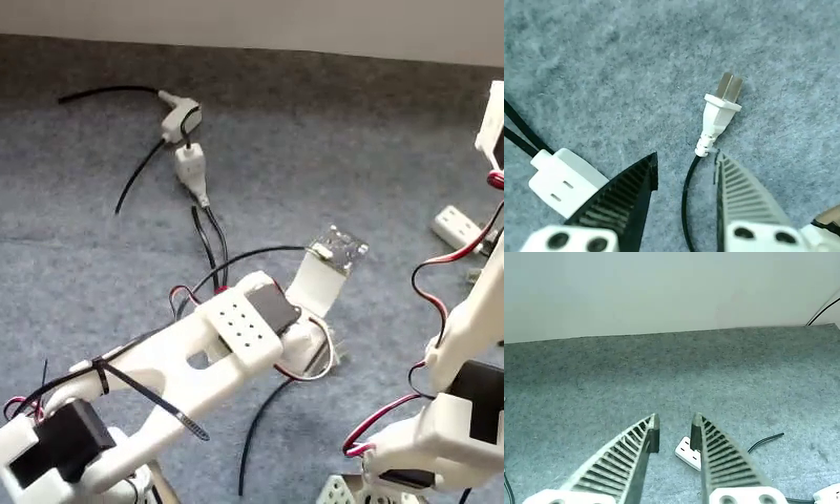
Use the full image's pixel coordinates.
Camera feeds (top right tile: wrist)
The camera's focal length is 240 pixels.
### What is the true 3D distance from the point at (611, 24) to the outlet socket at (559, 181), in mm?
About 103 millimeters.

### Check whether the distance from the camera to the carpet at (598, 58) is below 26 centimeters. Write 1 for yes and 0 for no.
1

